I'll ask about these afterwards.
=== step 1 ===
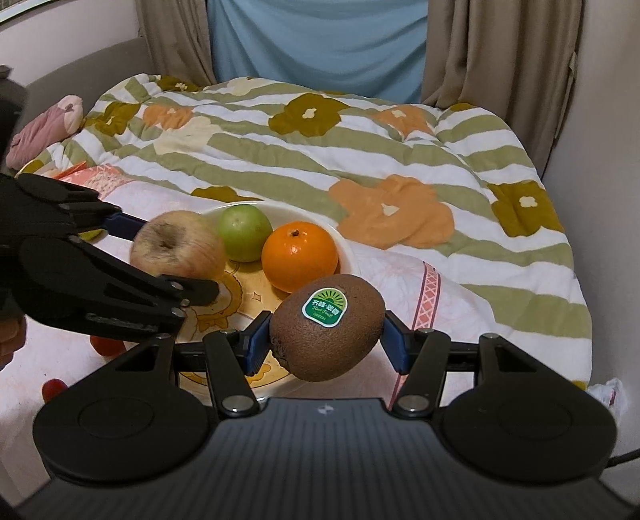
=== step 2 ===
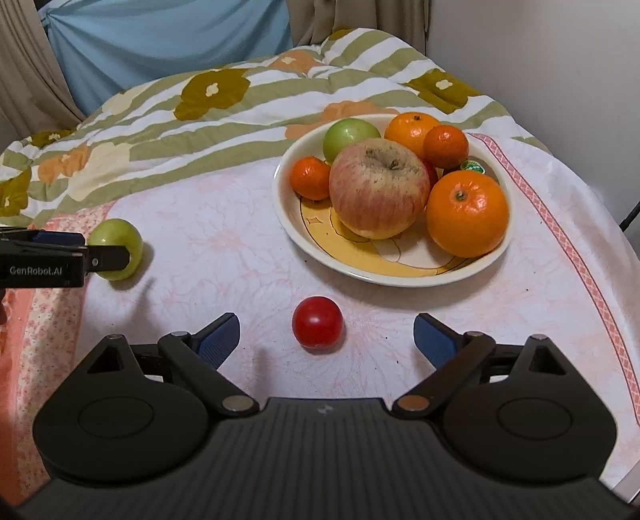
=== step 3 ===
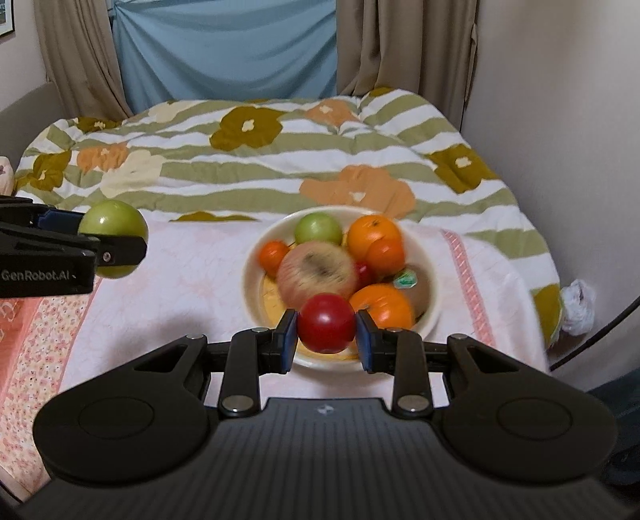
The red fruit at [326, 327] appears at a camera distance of 0.130 m.
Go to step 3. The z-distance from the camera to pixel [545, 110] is 0.710 m.
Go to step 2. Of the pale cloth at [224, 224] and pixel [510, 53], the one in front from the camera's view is the pale cloth at [224, 224].
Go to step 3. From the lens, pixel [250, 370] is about 0.074 m away.
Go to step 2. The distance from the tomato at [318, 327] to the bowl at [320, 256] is 0.044 m.
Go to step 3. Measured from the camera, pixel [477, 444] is 0.040 m away.
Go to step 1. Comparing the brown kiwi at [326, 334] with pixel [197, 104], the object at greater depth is pixel [197, 104].
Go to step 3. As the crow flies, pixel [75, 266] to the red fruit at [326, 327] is 0.117 m.
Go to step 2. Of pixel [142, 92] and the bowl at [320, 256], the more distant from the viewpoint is pixel [142, 92].
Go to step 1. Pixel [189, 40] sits 1.180 m from the camera.
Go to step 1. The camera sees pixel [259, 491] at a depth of 0.034 m.
